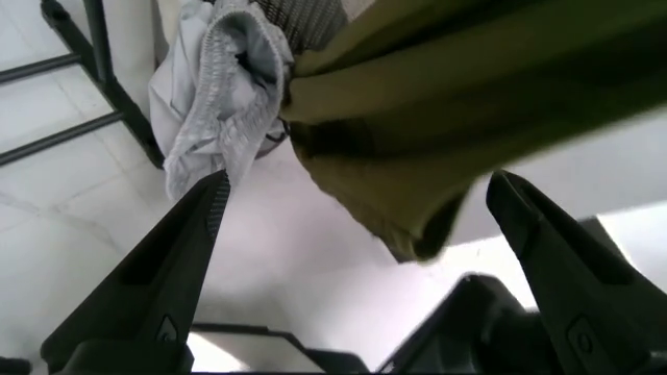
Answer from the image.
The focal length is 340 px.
The surface at (118, 189) or the surface at (298, 179): which one is nearer the camera? Answer: The surface at (118, 189)
The surface at (7, 181) — depth? No need to be exact. Answer: About 58 centimetres
What's the camera depth reading for the surface at (349, 265)? No need to be exact. Answer: About 85 centimetres
